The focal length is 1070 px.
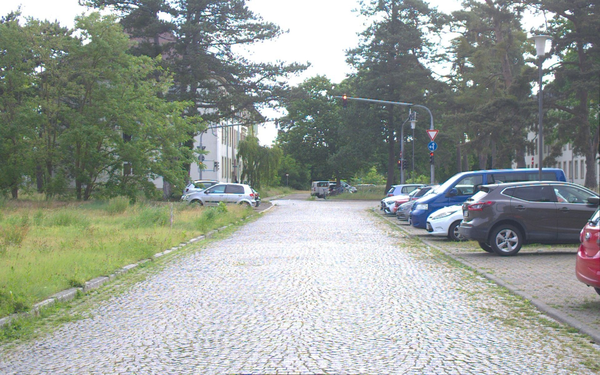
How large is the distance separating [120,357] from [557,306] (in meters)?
6.49

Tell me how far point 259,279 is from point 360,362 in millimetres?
8247

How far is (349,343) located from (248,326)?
1752mm

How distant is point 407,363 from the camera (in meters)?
9.09

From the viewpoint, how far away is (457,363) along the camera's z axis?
9.10 m

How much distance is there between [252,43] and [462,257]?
54678 mm

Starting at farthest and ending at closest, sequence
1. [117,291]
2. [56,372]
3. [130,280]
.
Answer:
[130,280]
[117,291]
[56,372]

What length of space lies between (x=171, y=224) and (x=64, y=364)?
21.8 m

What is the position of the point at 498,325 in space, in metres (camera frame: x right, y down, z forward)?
(2.20, 1.55, 11.76)

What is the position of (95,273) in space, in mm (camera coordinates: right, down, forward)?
(-3187, 1405, 16826)

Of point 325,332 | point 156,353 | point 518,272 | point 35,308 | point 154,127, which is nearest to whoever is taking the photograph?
point 156,353

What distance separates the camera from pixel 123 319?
503 inches

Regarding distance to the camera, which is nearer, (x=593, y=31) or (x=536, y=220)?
(x=536, y=220)

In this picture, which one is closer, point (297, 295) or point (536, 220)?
point (297, 295)

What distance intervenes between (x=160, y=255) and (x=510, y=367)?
43.1ft

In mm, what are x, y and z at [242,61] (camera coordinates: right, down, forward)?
(-4036, -8911, 78696)

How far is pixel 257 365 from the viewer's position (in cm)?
902

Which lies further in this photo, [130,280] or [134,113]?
[134,113]

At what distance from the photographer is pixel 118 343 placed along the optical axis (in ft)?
35.5

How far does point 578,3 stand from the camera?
178ft

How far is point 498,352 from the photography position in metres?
9.79

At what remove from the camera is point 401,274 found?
1820 cm

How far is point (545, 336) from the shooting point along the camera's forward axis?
37.3ft
